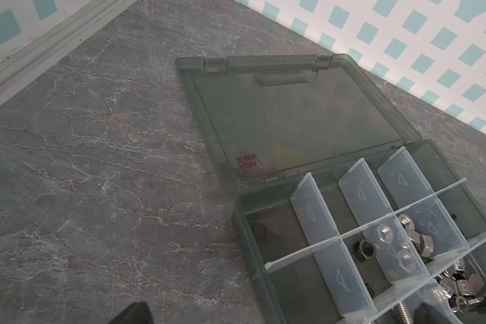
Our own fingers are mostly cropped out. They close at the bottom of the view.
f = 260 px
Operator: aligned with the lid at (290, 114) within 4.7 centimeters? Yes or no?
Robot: Yes.
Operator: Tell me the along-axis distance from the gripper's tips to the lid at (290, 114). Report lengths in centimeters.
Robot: 30.2 centimeters.
